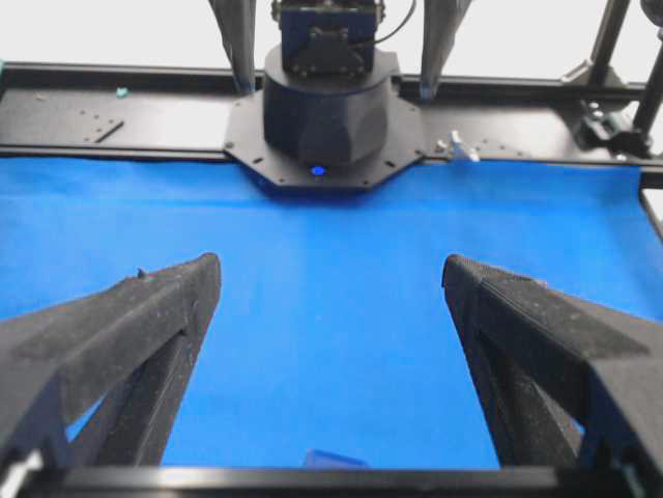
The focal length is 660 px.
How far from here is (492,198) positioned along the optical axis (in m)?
0.629

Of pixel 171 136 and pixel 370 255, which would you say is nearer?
pixel 370 255

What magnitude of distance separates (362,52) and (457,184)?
0.504 ft

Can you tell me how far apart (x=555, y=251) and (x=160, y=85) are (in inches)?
19.05

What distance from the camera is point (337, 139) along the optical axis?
611 mm

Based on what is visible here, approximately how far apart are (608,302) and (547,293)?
46.1 cm

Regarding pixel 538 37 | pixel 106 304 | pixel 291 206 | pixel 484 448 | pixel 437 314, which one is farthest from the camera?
pixel 538 37

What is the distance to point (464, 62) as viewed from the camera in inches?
32.94

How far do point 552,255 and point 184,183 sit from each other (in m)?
0.345

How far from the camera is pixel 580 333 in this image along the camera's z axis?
3.99 inches

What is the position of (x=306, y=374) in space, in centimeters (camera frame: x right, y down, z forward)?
(-1.0, 9.5, 48.3)

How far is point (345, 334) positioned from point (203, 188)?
0.706ft

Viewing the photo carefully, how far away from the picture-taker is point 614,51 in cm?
75.1

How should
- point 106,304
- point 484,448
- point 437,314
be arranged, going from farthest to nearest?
point 437,314 → point 484,448 → point 106,304

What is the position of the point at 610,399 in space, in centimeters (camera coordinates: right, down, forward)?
(3.8, 2.1, 8.7)

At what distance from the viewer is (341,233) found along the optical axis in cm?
59.3

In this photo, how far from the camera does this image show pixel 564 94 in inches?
30.40

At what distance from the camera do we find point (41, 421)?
0.091m

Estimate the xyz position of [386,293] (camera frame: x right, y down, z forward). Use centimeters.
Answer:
(5.5, 4.0, 54.3)

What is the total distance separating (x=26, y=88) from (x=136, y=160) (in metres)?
0.229

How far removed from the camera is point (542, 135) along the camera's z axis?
72.0 centimetres

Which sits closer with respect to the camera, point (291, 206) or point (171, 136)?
point (291, 206)
